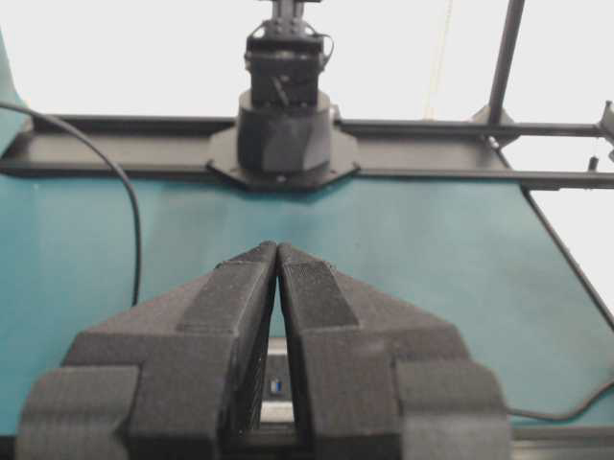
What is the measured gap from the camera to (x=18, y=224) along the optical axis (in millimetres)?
692

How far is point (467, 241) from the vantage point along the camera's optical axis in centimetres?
68.8

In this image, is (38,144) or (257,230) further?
(38,144)

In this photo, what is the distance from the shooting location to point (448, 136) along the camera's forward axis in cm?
94.5

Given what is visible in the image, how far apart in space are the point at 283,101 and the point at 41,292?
35.3 centimetres

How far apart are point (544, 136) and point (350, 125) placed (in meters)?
0.312

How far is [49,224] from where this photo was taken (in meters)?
0.693

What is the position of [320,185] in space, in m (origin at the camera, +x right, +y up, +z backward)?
(0.032, 0.052, -0.774)

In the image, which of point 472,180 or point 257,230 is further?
point 472,180

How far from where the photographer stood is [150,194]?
762 mm

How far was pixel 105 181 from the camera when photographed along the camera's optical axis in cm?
78.4

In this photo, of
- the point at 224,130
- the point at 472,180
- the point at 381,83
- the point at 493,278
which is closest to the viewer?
the point at 493,278

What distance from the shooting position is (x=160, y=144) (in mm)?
895

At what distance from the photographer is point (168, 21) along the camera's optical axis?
1.091 metres

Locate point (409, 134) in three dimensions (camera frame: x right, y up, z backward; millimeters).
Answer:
(176, 143, -948)

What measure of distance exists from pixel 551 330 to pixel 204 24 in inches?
31.86

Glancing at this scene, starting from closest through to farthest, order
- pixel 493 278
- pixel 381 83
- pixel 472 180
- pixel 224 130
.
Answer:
pixel 493 278 < pixel 472 180 < pixel 224 130 < pixel 381 83

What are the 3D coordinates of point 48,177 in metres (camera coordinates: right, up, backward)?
(-0.320, 0.063, -0.788)

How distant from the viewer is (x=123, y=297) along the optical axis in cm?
58.5

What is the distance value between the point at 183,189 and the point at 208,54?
17.77 inches

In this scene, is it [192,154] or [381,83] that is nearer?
[192,154]

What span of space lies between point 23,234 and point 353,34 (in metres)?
0.717

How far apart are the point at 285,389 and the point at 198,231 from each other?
0.312 metres
